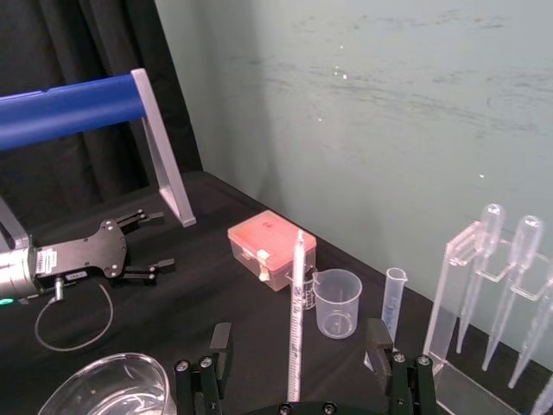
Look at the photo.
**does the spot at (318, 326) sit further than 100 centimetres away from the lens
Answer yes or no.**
no

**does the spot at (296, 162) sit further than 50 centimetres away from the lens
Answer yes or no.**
yes

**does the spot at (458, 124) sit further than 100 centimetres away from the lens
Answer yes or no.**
no

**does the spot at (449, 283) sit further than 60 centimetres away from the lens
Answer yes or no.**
no

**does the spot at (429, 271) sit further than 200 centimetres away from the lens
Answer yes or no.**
no

